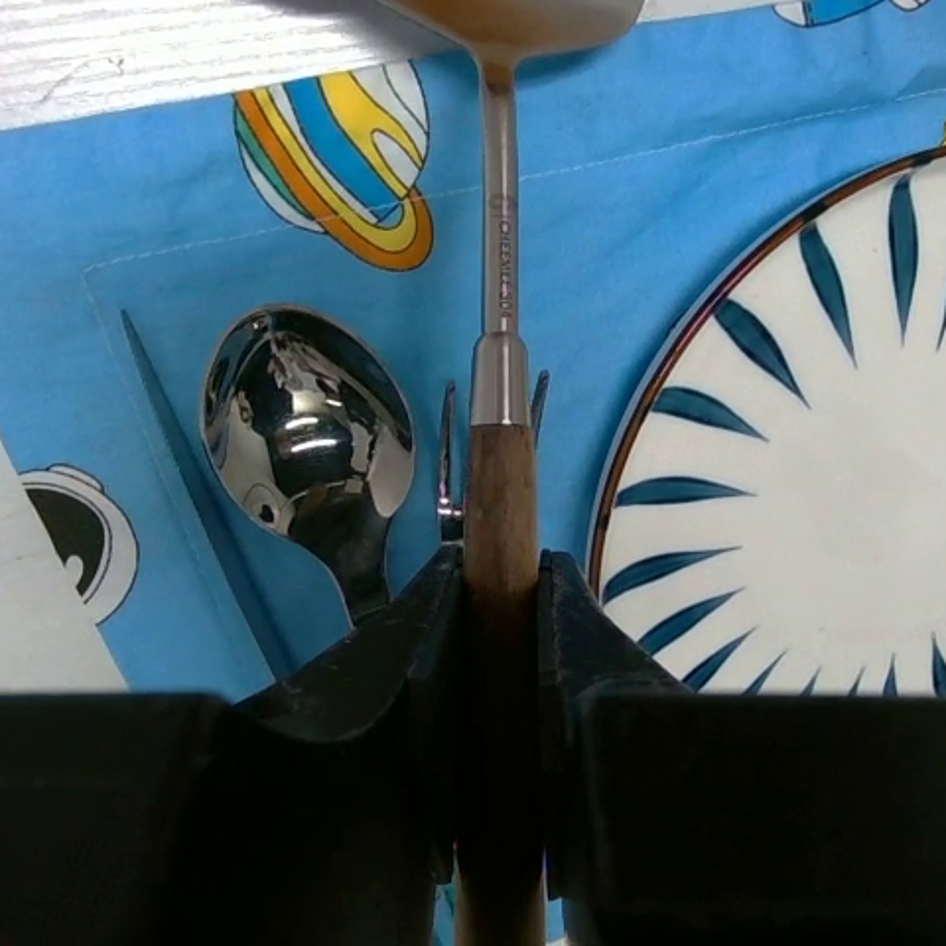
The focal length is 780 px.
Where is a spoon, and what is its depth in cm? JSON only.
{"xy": [306, 418], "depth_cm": 14.4}
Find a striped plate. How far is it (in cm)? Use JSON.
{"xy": [893, 468], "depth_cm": 21.8}
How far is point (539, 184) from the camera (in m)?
0.165
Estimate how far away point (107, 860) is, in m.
0.031
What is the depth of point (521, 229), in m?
0.167
